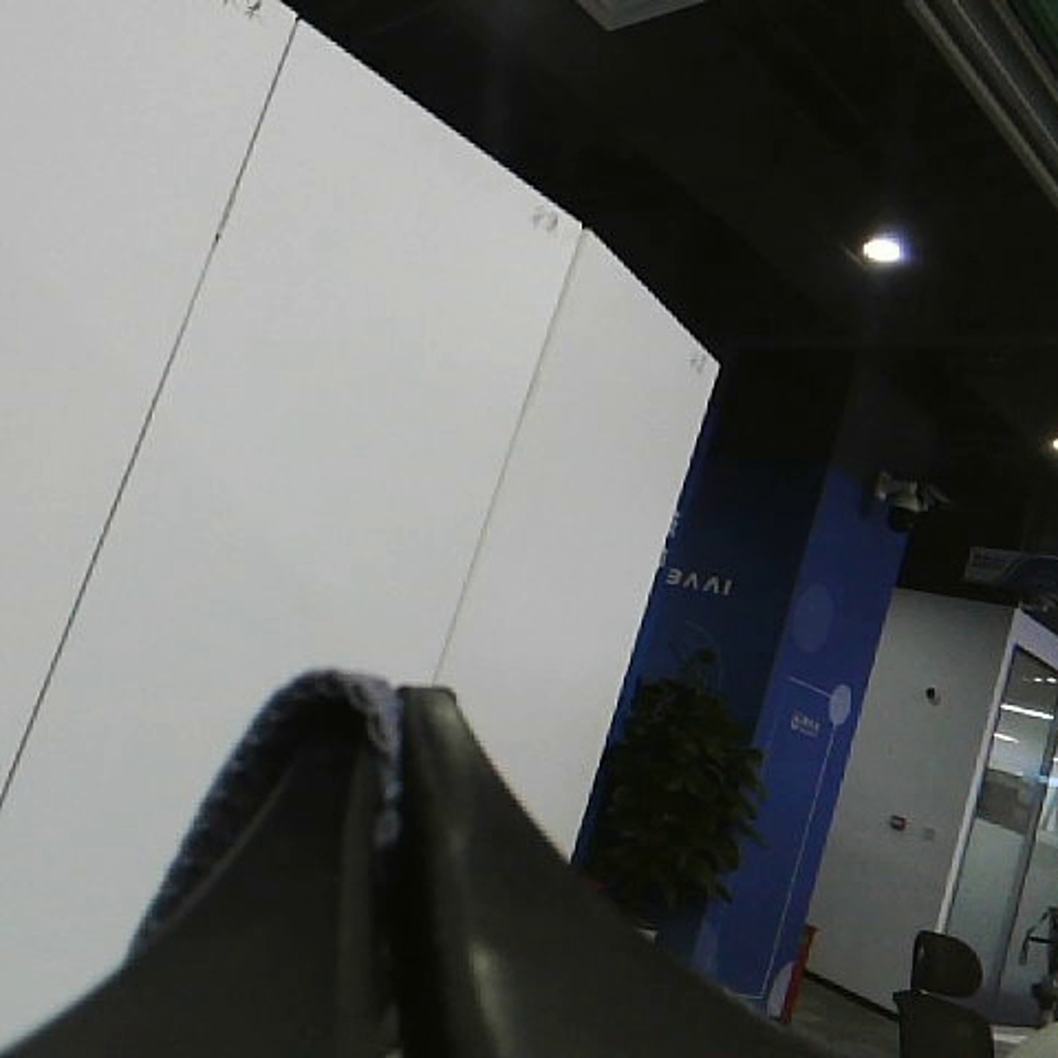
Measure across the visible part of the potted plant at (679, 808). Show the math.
Physical size ≈ 133.4 cm
Opposite edges: (663, 912), (703, 659)
Size in pixels = √((703 − 663)² + (912 − 659)²) = 256 px
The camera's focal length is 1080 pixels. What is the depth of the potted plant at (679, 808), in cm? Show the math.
Distance = focal length × physical size / size in pixels = 1080 × 133.4 / 256 = 562.8 cm
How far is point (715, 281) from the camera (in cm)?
530.0
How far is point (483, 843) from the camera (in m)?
0.085
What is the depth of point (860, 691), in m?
6.353
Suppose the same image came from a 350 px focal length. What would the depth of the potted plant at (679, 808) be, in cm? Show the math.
Distance = focal length × physical size / size in pixels = 350 × 133.4 / 256 = 182.4 cm
